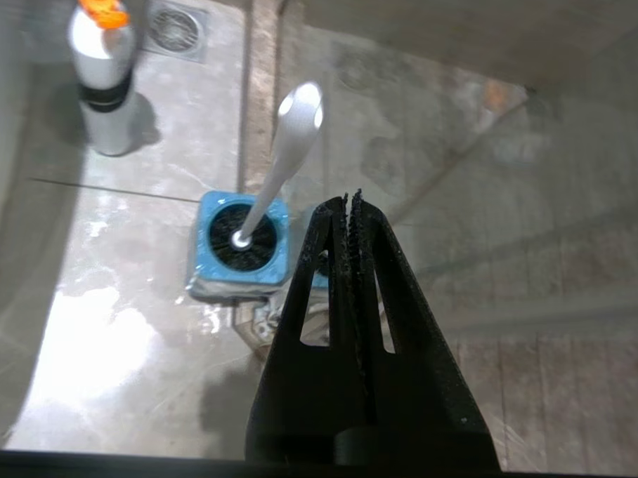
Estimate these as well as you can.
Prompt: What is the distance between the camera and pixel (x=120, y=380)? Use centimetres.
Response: 56.0 centimetres or so.

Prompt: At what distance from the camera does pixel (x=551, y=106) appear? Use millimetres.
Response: Pixel (x=551, y=106) sits about 964 millimetres away.

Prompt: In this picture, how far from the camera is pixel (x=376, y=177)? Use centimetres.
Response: It's roughly 75.7 centimetres from the lens.

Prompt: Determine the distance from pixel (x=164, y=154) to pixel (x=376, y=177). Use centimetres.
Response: I get 34.2 centimetres.

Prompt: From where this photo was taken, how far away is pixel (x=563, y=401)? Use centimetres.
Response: It's 77.2 centimetres away.

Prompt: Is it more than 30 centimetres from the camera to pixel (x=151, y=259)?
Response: Yes

